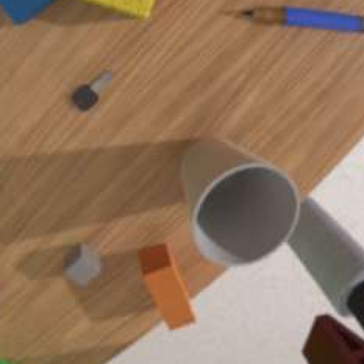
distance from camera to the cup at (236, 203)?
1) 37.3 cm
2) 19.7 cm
1
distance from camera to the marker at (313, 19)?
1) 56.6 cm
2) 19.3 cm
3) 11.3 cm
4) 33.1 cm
4
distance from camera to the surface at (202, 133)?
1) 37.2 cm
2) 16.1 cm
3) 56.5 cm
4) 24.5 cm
1
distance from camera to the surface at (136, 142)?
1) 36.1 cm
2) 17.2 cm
1
